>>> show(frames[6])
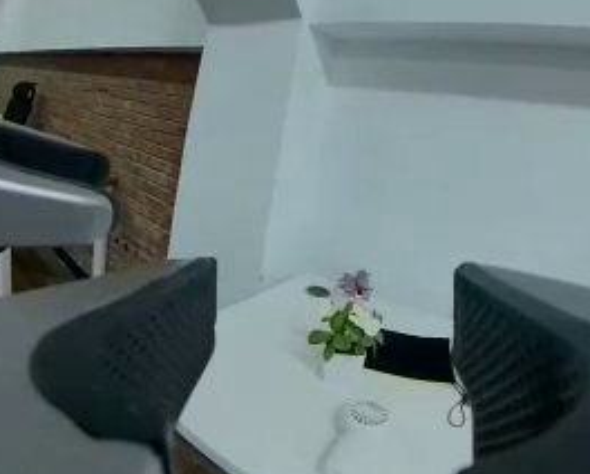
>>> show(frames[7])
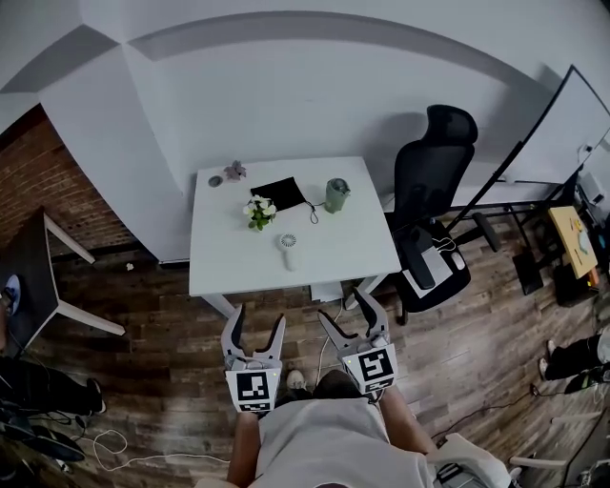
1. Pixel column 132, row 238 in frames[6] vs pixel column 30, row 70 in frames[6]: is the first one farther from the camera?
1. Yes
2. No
2
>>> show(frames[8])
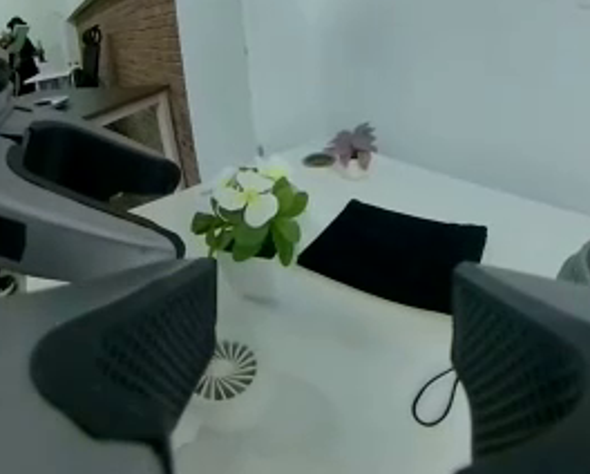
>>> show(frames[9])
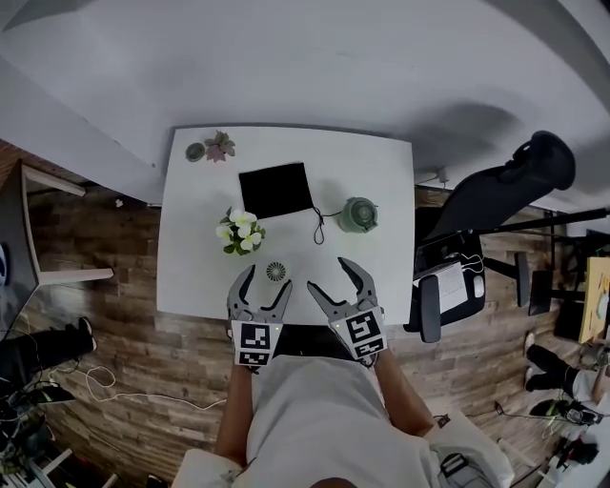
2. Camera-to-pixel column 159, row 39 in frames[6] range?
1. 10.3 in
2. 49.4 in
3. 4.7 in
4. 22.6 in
2
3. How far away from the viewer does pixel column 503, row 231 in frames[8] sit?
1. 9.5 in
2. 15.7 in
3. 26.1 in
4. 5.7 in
2
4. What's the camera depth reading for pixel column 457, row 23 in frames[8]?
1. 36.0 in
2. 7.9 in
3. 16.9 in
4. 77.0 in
3
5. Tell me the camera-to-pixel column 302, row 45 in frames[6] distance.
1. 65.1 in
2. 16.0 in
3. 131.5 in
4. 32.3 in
4
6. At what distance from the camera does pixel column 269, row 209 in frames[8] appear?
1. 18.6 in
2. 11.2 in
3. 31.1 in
2
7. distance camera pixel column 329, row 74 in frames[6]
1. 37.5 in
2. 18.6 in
1
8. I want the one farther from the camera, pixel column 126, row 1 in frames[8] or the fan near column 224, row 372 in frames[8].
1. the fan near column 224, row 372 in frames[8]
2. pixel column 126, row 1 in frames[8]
2
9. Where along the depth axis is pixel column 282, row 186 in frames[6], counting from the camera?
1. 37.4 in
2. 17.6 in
1
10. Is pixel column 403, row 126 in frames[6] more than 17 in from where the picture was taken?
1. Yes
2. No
1
